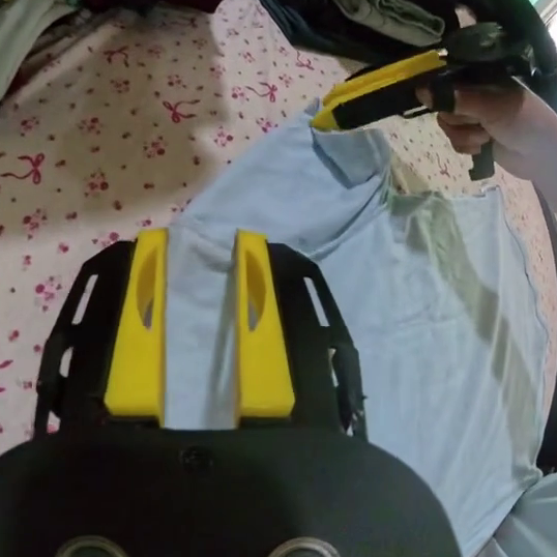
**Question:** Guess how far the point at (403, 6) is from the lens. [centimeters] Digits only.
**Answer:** 28

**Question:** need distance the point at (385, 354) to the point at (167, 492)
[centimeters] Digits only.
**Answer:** 22

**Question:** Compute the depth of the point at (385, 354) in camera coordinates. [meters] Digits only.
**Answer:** 0.24

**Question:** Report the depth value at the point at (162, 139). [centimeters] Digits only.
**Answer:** 19

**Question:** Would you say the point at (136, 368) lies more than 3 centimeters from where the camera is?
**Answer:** yes

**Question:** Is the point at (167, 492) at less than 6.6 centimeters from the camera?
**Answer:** yes

